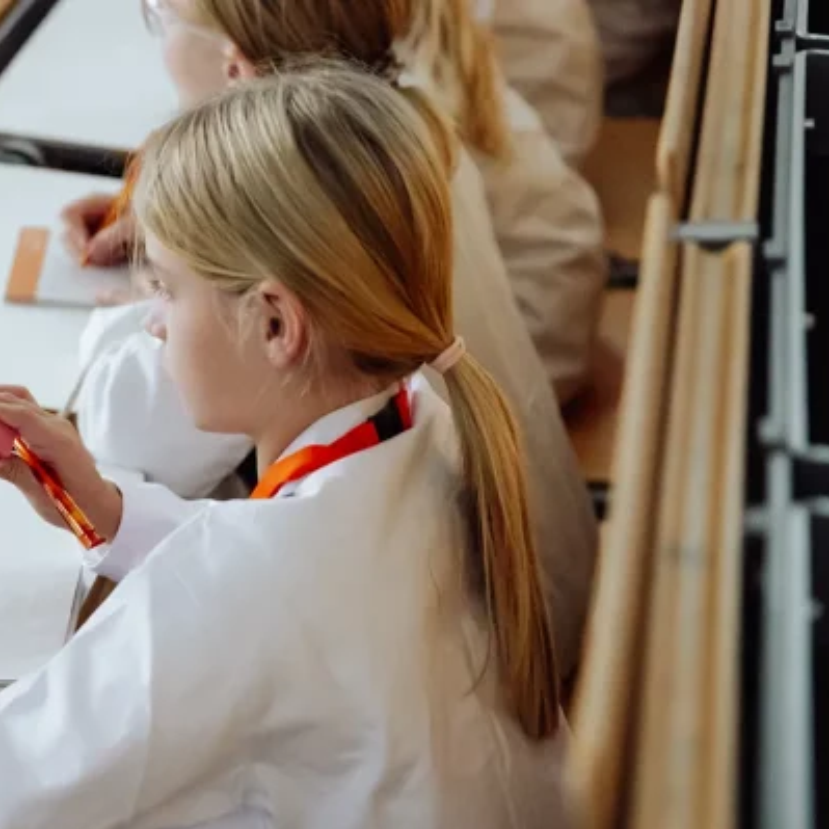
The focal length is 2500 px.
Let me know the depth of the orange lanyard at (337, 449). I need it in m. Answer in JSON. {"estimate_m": 1.43}
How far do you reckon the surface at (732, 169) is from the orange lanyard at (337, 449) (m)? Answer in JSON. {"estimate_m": 0.29}
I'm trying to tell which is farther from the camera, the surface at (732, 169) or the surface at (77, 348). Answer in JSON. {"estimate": "surface at (77, 348)"}
